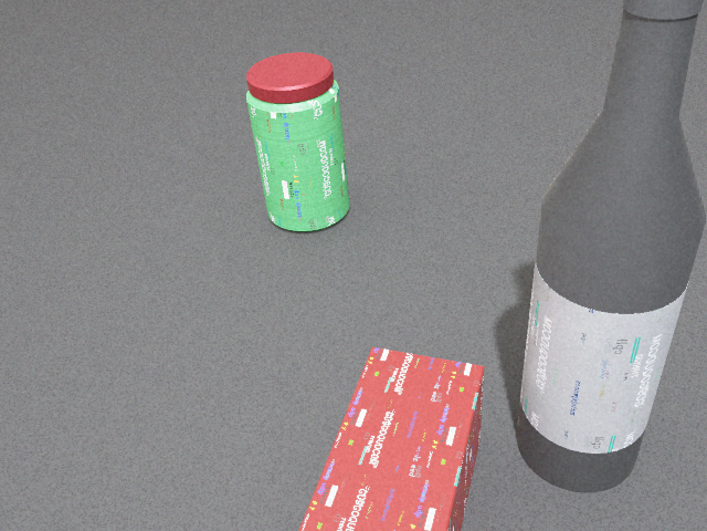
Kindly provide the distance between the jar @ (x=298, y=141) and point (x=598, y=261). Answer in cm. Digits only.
33.3
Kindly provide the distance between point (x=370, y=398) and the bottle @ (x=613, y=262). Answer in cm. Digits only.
16.0
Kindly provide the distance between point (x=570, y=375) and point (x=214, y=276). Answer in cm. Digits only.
34.9
